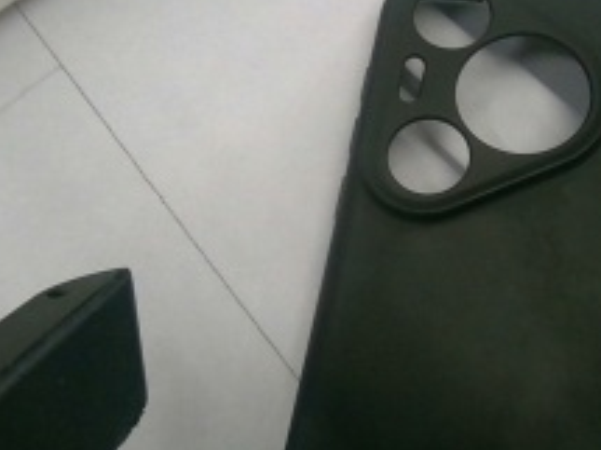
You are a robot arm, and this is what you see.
1. Which is closer to where the photo was taken from, the spot at (40, 79) or the spot at (208, 426)?
That would be the spot at (208, 426).
2. Say the depth of the spot at (389, 250).
Approximately 128 mm.
3. Guess how far the spot at (331, 99) is from the lens.
Somewhere near 152 mm.
4. In three-dimensional space, how far apart are the spot at (250, 135) and the spot at (74, 423)?
Approximately 91 mm.
